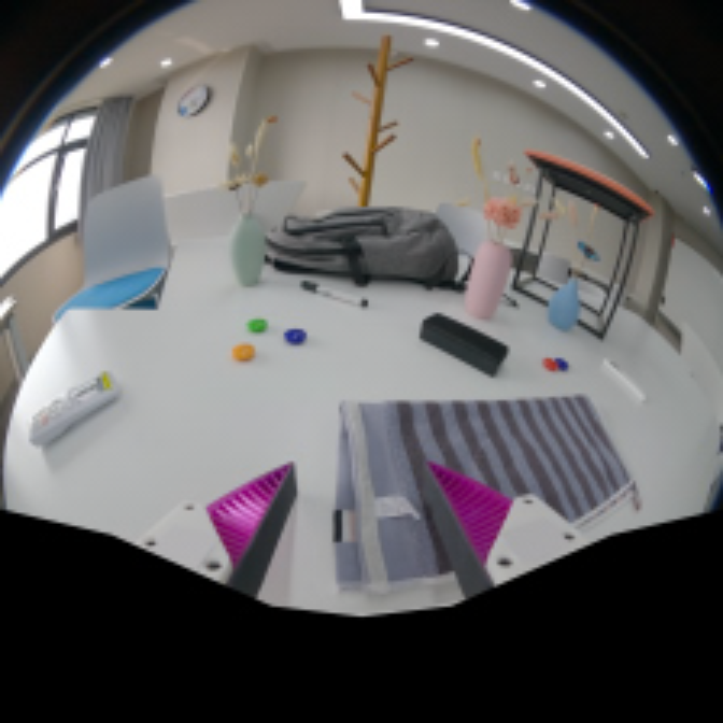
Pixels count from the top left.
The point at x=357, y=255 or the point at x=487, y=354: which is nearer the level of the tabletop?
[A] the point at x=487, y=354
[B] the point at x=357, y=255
A
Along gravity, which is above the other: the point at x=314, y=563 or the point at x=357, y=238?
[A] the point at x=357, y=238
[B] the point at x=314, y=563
A
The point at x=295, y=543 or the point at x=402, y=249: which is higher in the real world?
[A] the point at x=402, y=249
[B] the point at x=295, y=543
A
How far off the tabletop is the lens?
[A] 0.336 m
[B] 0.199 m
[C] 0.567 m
B
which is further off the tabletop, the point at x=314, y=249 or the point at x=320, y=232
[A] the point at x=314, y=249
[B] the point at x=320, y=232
B
